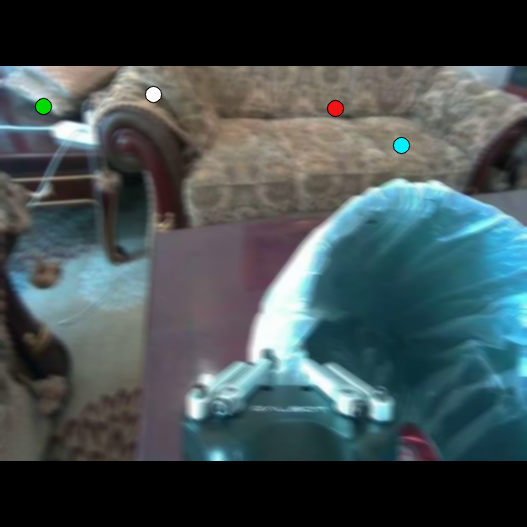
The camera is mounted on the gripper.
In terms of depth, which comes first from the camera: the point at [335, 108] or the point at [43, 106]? The point at [43, 106]
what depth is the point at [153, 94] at 1.14 m
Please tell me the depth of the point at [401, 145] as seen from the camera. 1.52 m
